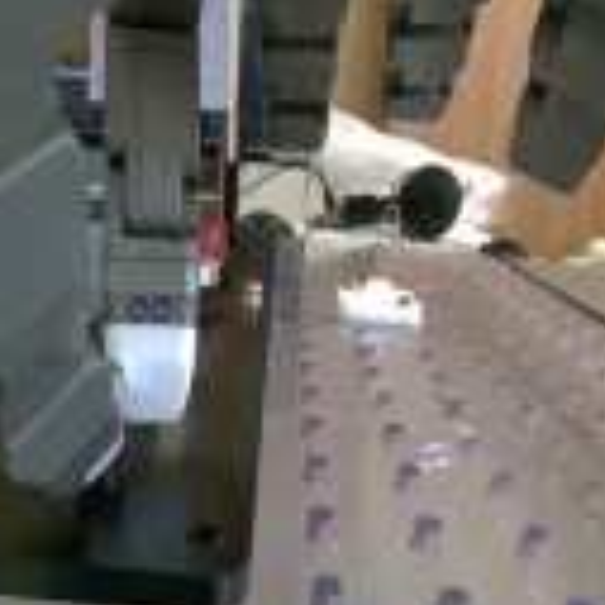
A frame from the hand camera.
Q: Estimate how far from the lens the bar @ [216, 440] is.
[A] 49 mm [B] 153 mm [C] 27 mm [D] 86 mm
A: B
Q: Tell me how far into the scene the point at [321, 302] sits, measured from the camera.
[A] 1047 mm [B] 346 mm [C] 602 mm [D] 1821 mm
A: B
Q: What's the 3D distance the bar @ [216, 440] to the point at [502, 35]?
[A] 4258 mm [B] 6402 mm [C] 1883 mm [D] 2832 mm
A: D
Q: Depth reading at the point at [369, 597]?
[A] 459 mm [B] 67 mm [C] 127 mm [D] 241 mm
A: C
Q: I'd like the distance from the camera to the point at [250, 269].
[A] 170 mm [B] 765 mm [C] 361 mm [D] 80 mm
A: C
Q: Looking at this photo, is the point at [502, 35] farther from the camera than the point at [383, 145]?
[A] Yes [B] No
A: A
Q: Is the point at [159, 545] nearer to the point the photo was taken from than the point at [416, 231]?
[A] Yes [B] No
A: A
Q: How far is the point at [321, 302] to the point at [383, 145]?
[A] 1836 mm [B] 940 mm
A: B
